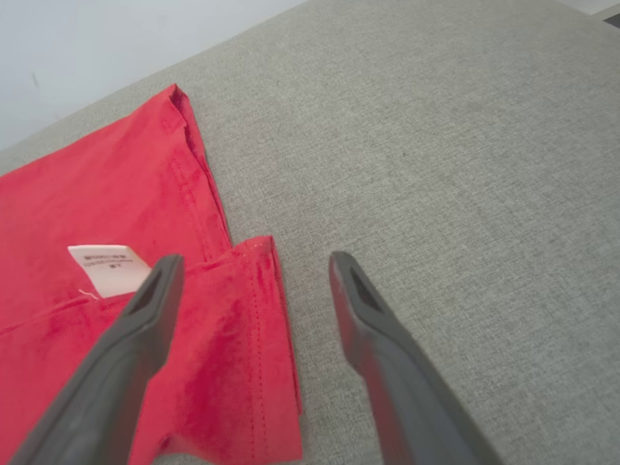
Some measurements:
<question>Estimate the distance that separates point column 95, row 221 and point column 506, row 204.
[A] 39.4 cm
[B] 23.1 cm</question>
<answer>B</answer>
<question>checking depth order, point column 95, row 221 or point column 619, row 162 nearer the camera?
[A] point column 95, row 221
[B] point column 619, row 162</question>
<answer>B</answer>
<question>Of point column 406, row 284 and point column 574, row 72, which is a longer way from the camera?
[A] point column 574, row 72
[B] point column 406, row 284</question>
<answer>A</answer>
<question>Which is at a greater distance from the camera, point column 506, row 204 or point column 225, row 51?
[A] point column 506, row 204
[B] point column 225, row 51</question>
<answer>B</answer>
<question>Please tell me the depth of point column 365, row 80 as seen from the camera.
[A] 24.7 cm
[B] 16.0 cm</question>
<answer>A</answer>
